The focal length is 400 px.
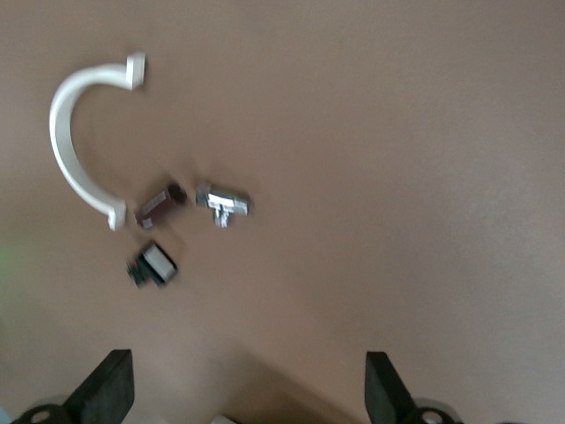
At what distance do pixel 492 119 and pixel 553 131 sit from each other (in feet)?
0.173

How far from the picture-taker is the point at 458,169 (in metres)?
0.383

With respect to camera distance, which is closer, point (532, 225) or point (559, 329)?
point (532, 225)

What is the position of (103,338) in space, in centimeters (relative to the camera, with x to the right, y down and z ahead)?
(-27.5, 19.4, 58.9)

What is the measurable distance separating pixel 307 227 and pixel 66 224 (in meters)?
0.318

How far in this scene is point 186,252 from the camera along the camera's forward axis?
1.606 ft

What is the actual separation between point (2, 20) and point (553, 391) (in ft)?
2.455

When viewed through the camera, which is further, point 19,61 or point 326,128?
point 19,61

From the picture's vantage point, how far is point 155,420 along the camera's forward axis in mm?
654

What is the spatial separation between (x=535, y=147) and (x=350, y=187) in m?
0.170

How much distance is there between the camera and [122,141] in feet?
1.447

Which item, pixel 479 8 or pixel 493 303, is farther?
pixel 493 303

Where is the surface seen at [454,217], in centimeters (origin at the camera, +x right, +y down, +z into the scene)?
(17.5, 0.5, 40.4)

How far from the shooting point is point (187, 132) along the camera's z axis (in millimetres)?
421

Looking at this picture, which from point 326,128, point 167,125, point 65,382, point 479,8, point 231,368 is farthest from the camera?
point 65,382

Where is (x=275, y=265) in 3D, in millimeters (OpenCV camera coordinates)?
(-8, 65, 472)

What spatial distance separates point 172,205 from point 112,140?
10.2 centimetres

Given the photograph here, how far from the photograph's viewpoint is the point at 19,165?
18.92 inches

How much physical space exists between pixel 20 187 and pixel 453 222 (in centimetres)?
52.1

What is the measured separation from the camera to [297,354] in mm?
526

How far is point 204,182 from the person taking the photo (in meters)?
0.442

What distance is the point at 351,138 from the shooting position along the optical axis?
39.1 cm

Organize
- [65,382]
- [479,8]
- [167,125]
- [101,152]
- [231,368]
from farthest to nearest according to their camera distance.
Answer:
[65,382], [231,368], [101,152], [167,125], [479,8]
